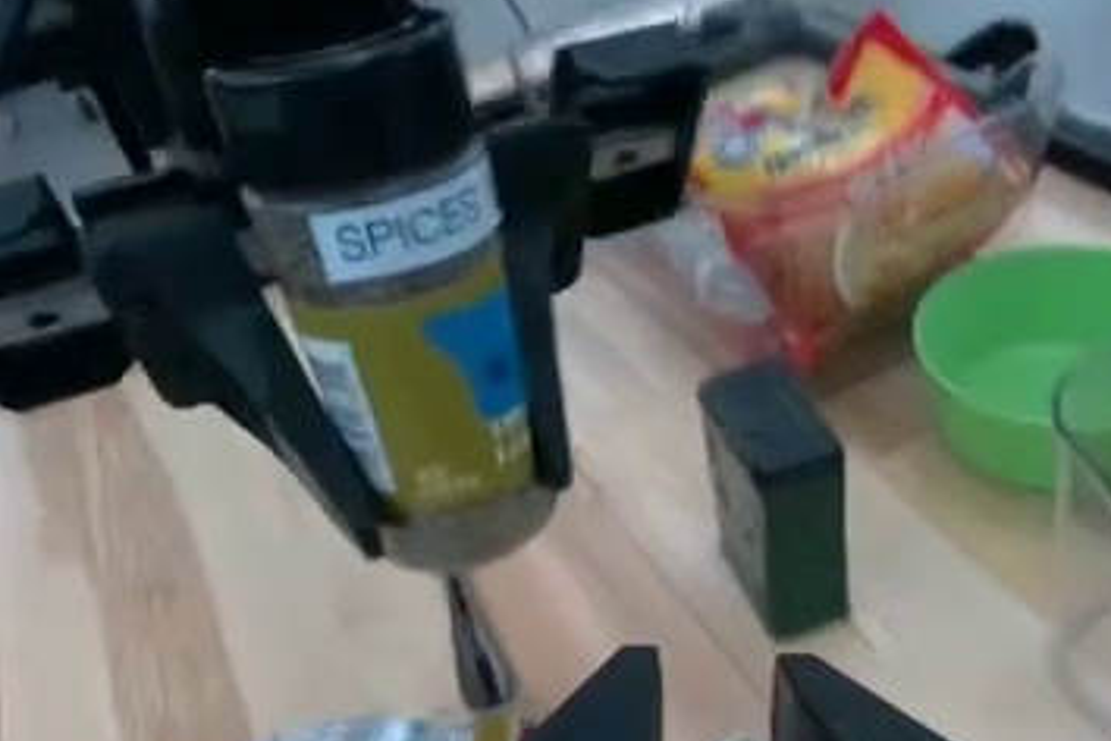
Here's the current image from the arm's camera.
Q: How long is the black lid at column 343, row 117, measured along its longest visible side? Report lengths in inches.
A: 1.7 in
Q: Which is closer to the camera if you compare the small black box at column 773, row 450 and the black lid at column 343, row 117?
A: the black lid
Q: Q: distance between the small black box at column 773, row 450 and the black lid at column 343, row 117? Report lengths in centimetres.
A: 18.2 cm
